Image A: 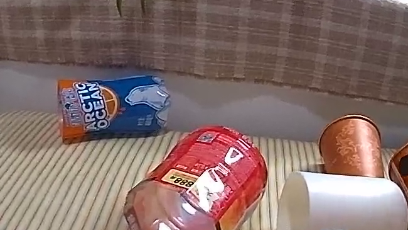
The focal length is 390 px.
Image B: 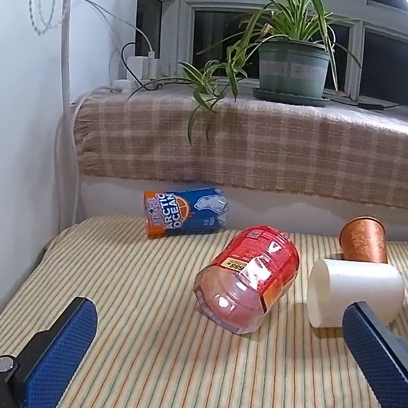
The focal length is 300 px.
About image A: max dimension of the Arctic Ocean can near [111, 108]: 12.2 cm.
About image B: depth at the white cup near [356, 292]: 25.8 cm.
